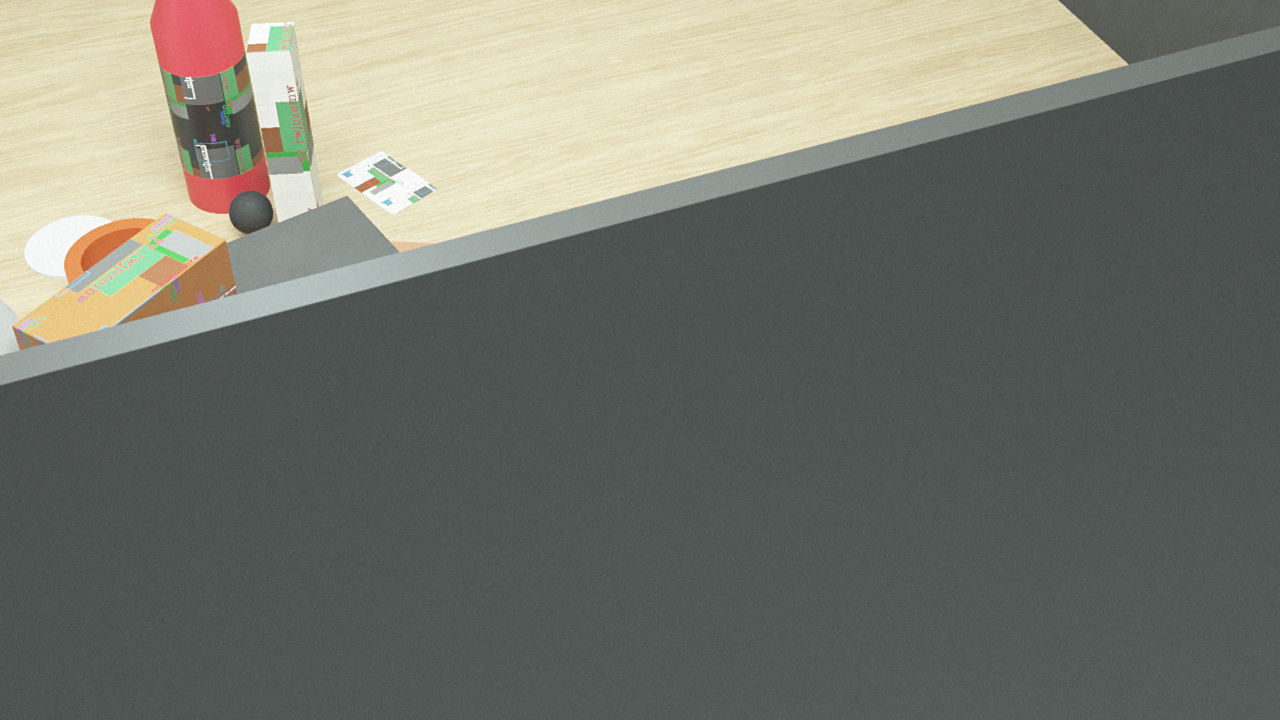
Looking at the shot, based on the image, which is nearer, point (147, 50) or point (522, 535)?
point (522, 535)

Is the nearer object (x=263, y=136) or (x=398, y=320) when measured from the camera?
(x=398, y=320)

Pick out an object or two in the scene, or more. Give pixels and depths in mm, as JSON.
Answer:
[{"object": "card", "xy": [387, 182], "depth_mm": 1705}, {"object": "box", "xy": [284, 118], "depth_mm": 1559}]

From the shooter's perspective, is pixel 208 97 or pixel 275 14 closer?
pixel 208 97

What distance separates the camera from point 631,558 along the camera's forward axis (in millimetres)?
1043

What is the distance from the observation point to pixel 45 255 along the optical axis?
1.626 meters

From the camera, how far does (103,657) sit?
92.9 cm

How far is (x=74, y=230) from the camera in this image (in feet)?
5.421

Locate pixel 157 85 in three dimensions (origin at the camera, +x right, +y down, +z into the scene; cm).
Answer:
(-48.7, -27.7, 183.1)

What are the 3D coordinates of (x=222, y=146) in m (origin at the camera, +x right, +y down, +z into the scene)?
(-0.374, -0.191, 1.625)

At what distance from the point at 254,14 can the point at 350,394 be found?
114.8 cm

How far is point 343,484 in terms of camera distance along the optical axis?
917 mm

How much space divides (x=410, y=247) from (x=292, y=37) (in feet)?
0.686

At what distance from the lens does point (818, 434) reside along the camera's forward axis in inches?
40.80

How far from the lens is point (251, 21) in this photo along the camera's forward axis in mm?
1918

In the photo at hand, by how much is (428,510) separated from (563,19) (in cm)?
105.6

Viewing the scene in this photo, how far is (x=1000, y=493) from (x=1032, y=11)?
2.989 feet

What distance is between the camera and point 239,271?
1.473m
